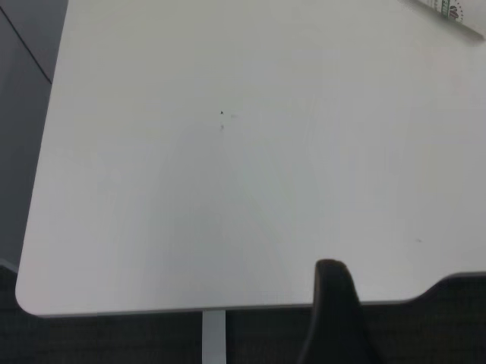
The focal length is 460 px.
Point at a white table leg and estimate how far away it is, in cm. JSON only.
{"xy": [213, 318], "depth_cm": 125.3}
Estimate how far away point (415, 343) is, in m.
1.21
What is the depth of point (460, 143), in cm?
55.9
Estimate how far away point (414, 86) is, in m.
0.60
